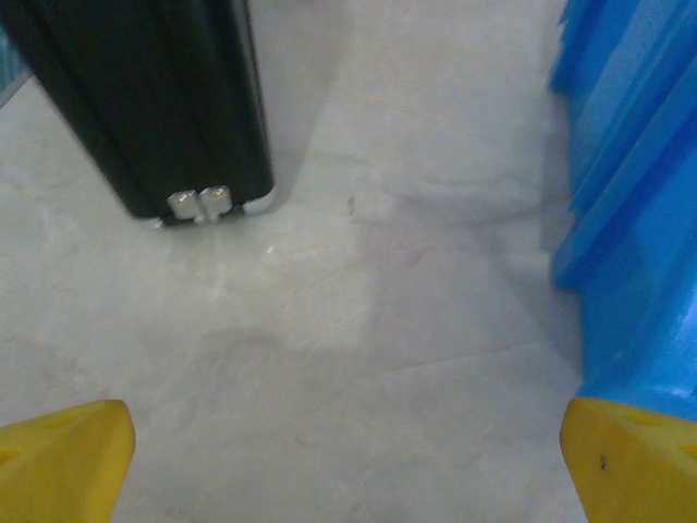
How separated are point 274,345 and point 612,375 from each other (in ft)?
0.370

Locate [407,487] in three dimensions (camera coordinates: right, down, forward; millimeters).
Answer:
(21, 74, 139)

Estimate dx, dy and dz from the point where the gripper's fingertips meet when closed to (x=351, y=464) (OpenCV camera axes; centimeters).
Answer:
(0.2, 3.3, 5.1)

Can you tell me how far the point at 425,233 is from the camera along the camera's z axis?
0.640 feet

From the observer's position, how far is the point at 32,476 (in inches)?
2.58

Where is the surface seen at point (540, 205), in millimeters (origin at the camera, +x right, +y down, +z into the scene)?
(94, -27, 202)

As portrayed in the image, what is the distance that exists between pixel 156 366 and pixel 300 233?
0.082m

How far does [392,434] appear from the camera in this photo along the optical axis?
14.8 cm

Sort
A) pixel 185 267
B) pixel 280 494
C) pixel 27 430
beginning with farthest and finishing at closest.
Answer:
pixel 185 267 → pixel 280 494 → pixel 27 430

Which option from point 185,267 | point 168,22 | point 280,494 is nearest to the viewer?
point 168,22

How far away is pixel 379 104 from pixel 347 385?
0.538ft

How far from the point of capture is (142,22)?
0.116 m

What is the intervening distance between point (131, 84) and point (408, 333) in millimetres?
129

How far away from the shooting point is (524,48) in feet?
0.897

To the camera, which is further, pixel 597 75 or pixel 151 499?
pixel 597 75

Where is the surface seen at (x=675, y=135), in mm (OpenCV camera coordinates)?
(85, -32, 108)

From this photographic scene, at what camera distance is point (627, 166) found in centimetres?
12.3

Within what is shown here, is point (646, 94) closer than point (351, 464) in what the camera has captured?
Yes

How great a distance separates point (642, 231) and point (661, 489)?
8.0 cm

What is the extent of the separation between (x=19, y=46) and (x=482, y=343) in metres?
0.176

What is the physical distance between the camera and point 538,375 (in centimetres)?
15.8

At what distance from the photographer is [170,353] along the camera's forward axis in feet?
0.547

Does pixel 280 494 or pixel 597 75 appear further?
pixel 597 75

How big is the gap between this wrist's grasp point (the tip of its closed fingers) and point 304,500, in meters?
0.063

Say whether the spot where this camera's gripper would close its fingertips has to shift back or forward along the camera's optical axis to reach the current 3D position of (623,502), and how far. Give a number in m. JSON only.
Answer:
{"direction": "back", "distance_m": 0.018}

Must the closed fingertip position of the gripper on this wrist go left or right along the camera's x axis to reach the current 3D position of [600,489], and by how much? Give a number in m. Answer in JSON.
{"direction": "right", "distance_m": 0.048}

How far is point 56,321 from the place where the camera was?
0.576ft
